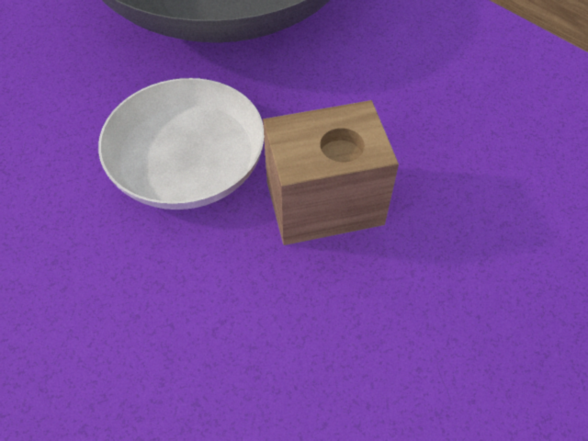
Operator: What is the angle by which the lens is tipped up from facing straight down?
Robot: 33°
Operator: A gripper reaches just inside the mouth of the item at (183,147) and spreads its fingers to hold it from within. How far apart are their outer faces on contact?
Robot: 9.8 centimeters
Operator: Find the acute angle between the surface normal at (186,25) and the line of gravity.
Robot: 84°
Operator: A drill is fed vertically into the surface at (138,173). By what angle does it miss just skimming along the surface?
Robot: 90°
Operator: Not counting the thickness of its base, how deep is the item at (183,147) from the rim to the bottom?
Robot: 1.6 centimeters
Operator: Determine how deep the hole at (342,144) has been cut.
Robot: 1.0 centimeters
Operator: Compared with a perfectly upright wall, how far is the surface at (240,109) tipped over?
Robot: 28°
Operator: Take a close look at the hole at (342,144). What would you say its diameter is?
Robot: 2.3 centimeters
